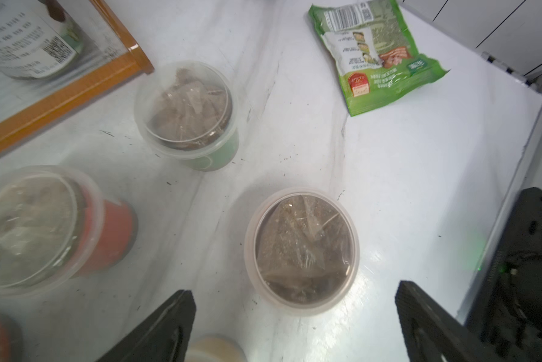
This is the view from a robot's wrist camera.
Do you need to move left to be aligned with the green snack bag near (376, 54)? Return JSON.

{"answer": false}

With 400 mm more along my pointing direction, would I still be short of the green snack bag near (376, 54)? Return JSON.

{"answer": false}

